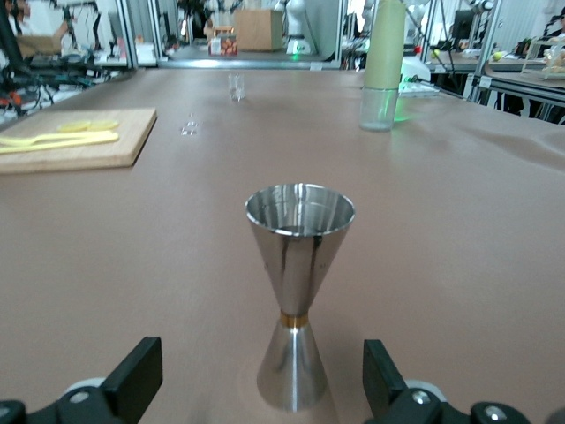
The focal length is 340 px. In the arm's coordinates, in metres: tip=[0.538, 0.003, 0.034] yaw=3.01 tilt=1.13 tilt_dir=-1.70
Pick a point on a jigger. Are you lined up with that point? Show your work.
Jigger: at (298, 256)
Where the gripper would land, going straight down: (267, 402)
Error right in the picture ≈ 0.017 m
Error up in the picture ≈ 0.008 m
Picture right, in the arm's axes = (cos(yaw), sin(yaw)) = (cos(3.01), sin(3.01)) = (-0.991, 0.131)
Picture up, in the arm's axes = (-sin(yaw), cos(yaw)) = (-0.131, -0.991)
Move = error right * picture right + error up * picture up = 0.017 * (-0.991, 0.131) + 0.008 * (-0.131, -0.991) = (-0.018, -0.006) m
Goal = tip + move = (0.538, 0.003) + (-0.018, -0.006) = (0.520, -0.003) m
Distance to move = sqrt((-0.018)^2 + (-0.006)^2) = 0.019 m
Lined up (within 0.02 m)? 0.019 < 0.02, so yes
